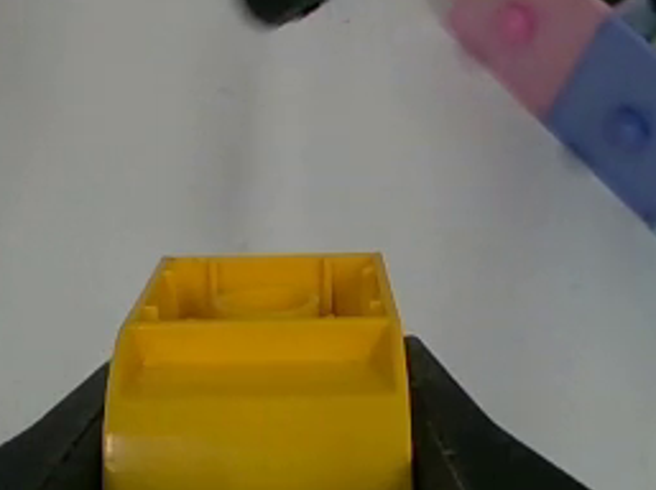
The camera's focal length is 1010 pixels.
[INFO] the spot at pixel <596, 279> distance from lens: 0.455 metres
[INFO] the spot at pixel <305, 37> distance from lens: 0.498 metres
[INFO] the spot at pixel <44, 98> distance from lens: 0.443 metres
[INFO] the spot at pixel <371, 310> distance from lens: 0.131 metres
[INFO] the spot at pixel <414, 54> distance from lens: 0.507 metres
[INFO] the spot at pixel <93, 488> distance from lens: 0.100 metres
